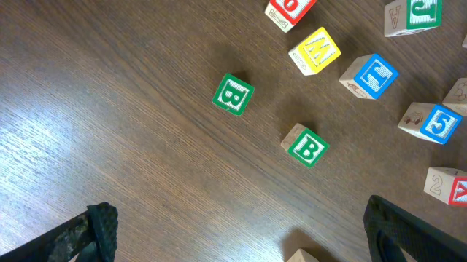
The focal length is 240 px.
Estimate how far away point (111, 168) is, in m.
0.260
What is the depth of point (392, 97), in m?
0.248
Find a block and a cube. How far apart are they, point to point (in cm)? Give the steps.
Block: at (370, 75), depth ≈ 21.3 cm
Cube: at (412, 15), depth ≈ 20.5 cm
Difference in the image plane ≈ 6.0 cm
Depth difference = 21.3 - 20.5 = 0.8 cm
Straight-line distance = sqrt(difference in the image plane^2 + depth difference^2) = sqrt(6.0^2 + 0.8^2) = 6.1 cm
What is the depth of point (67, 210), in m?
0.269
